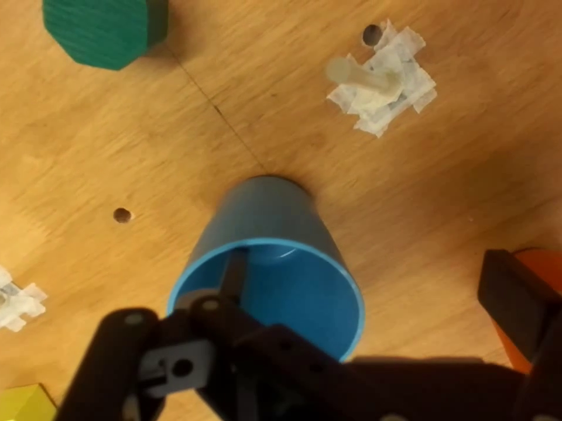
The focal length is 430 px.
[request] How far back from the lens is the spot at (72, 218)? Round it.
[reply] Close to 9 inches.
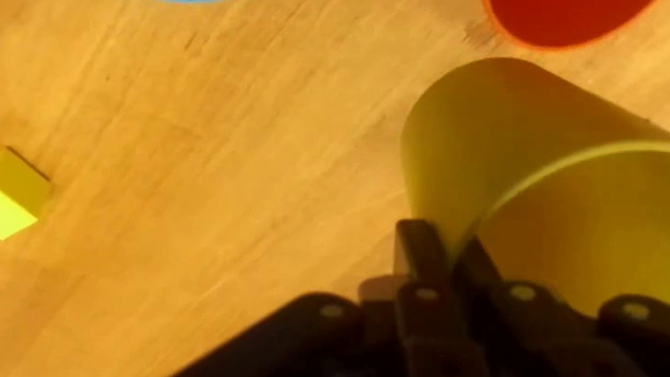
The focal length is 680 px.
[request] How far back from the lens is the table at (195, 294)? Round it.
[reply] Close to 19 inches.
